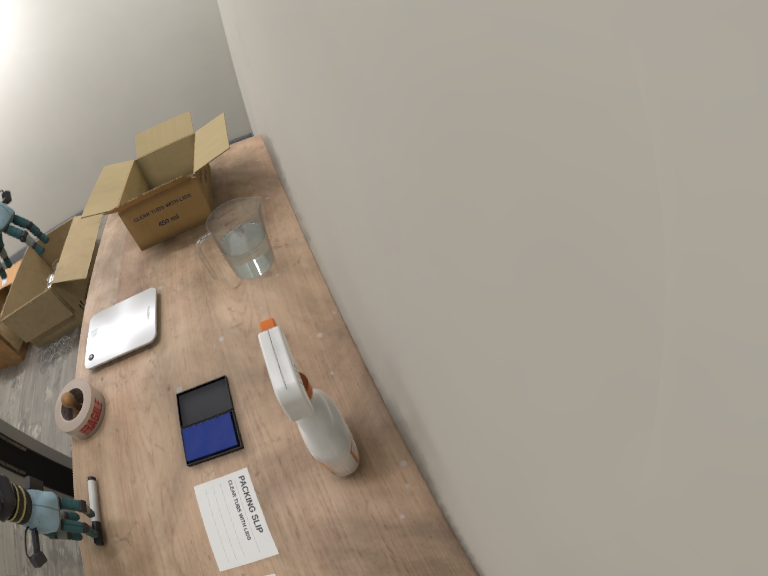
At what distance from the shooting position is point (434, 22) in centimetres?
7.8

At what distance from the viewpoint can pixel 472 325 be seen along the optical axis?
0.136 m

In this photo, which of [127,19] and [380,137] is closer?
[380,137]

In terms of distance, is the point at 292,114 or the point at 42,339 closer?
the point at 292,114

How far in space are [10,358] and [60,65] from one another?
228.7 cm

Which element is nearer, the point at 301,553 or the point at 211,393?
the point at 301,553

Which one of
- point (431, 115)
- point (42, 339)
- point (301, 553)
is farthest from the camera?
point (42, 339)

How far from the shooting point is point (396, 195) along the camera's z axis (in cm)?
16.1

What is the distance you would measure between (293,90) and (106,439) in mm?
701

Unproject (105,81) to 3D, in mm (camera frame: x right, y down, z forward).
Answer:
(-2279, -1690, 1958)

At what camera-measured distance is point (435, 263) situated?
0.149m

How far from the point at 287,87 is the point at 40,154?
3.526m

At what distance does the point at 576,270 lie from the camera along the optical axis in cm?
7.1

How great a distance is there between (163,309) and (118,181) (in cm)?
49.8

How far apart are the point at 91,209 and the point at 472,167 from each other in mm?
1062

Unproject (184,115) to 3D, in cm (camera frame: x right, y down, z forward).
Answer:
(-70.1, -60.6, 102.4)

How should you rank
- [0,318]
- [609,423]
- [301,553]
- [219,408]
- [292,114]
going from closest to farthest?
[609,423] < [292,114] < [301,553] < [219,408] < [0,318]

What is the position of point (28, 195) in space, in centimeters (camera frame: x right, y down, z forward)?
(-336.9, -87.7, 211.8)

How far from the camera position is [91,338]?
652 millimetres

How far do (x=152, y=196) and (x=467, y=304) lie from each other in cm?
93.3

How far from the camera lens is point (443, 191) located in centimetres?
11.7

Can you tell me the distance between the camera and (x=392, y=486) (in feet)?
1.524

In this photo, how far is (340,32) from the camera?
0.456 feet
